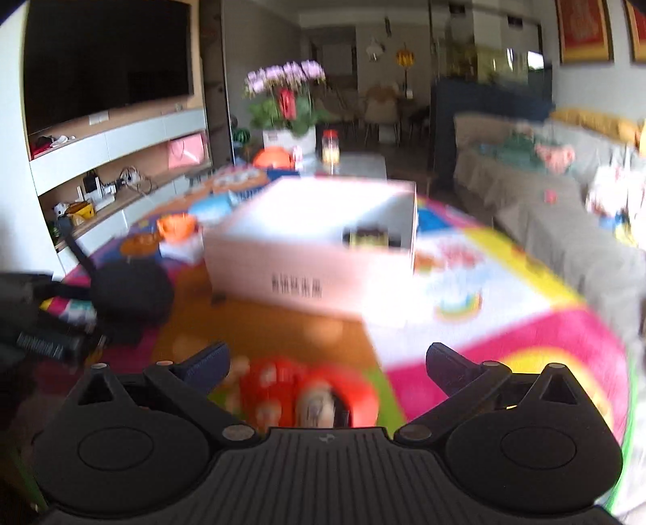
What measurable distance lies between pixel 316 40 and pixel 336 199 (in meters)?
6.044

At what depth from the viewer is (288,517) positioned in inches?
1.35

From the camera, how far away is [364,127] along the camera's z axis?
3782 millimetres

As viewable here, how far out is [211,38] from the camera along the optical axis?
209.0cm

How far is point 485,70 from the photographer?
1.747 meters

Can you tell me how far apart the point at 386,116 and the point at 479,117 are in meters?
2.100

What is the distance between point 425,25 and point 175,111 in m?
4.510

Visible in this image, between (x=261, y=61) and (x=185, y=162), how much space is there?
2087 millimetres

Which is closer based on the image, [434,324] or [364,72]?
[434,324]

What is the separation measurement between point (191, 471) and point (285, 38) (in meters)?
5.346

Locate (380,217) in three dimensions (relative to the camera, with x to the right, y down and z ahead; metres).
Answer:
(0.073, -0.075, 0.403)

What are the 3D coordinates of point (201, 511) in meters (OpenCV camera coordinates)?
(-0.020, 0.037, 0.033)

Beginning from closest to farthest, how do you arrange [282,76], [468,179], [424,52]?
[282,76] → [468,179] → [424,52]

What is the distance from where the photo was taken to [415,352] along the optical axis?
0.230m

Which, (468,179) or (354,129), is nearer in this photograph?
(468,179)

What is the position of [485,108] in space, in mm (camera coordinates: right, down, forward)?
(1134, -1177, 1707)

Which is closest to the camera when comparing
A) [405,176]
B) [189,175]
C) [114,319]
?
[114,319]

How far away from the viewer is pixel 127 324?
9.06 inches

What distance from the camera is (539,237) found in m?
0.706

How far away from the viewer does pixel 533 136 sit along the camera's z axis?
1.326 m

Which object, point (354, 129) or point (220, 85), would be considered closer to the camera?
point (220, 85)

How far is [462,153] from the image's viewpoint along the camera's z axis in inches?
64.81

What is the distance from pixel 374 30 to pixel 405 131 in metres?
2.478
